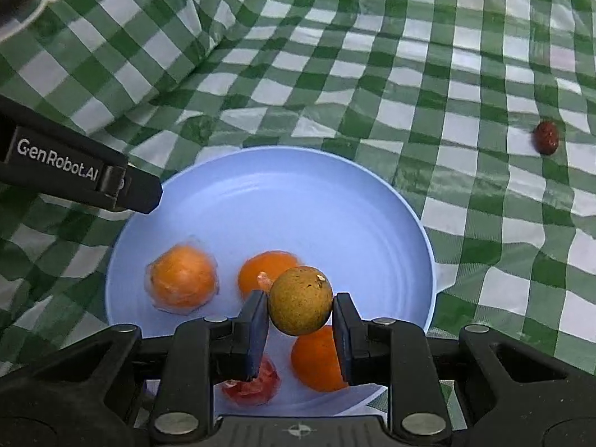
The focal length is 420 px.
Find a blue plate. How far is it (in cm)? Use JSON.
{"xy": [315, 205], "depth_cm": 29.3}
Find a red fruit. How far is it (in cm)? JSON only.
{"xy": [253, 391], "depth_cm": 19.6}
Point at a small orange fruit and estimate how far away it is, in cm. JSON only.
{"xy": [259, 272], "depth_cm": 23.4}
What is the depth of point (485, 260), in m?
0.266
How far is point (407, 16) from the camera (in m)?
0.476
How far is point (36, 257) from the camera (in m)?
0.266
